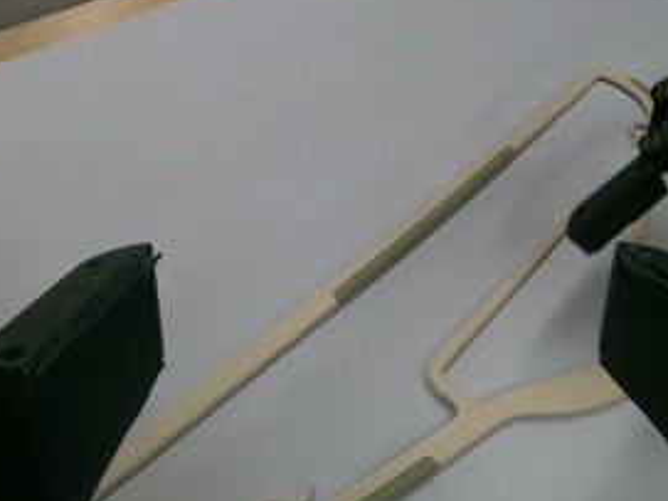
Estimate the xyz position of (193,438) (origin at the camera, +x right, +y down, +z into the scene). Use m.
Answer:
(-0.052, 0.070, 0.199)

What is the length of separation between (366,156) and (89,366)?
0.836ft

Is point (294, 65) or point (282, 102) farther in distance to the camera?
point (294, 65)

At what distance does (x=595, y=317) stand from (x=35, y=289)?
25.4cm

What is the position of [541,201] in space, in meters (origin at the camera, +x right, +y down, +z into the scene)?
(0.112, -0.027, 0.290)

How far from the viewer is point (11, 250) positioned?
25.8cm

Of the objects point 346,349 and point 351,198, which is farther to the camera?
point 351,198

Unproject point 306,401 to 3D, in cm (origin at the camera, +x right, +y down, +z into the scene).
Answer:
(-1.1, 5.9, 21.1)

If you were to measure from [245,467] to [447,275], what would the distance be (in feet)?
0.410

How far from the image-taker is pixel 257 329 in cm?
23.2

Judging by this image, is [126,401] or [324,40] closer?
[126,401]

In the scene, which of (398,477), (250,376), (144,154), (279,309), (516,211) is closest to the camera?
(398,477)

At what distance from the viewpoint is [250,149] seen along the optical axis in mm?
315

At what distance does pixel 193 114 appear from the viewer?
337mm

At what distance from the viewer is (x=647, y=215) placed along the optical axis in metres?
0.281

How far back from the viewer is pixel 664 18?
0.438 meters

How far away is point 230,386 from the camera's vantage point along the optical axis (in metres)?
0.212

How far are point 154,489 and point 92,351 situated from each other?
5.32 inches

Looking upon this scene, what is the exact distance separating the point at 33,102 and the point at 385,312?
27.1 cm

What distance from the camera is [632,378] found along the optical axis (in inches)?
3.37

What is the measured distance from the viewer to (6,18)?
167.2 centimetres

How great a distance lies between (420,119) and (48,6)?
1.876 meters

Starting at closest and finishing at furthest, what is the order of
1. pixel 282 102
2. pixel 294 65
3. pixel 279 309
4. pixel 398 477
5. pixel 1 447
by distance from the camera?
pixel 1 447 → pixel 398 477 → pixel 279 309 → pixel 282 102 → pixel 294 65
